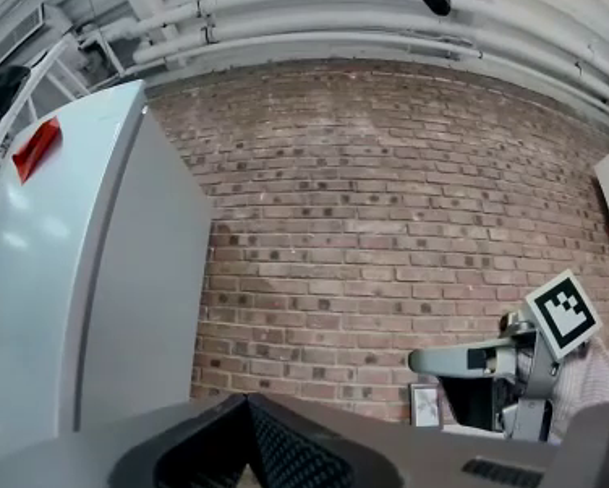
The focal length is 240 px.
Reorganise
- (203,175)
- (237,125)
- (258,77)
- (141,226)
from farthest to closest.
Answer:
(258,77), (237,125), (203,175), (141,226)

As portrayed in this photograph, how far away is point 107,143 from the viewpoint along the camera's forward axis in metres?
0.346

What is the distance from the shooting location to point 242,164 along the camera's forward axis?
104.8 cm

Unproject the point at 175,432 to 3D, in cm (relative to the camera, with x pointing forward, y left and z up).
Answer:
(5.9, 4.0, -6.2)

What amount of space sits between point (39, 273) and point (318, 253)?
2.650 feet

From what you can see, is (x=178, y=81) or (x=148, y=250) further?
(x=178, y=81)

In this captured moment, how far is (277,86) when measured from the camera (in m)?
1.236

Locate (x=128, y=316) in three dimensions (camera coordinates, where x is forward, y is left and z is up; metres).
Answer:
(0.391, 0.346, -0.141)

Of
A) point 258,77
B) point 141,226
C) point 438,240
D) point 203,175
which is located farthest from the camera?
point 258,77

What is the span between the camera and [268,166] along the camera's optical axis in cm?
104.2

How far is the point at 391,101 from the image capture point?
3.900ft

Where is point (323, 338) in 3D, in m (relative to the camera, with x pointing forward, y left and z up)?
(0.801, -0.071, -0.314)

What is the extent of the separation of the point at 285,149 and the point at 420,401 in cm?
109.1

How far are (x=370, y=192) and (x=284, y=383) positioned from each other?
782mm

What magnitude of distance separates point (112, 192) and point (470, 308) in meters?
1.119

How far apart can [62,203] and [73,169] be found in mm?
74

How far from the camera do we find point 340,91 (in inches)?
47.70

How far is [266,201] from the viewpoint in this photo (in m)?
0.980

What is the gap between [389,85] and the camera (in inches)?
48.72

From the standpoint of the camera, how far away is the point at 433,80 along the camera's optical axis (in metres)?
1.273

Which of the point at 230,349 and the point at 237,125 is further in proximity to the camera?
the point at 237,125

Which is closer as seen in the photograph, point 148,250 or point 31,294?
point 31,294

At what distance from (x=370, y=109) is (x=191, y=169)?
895 mm
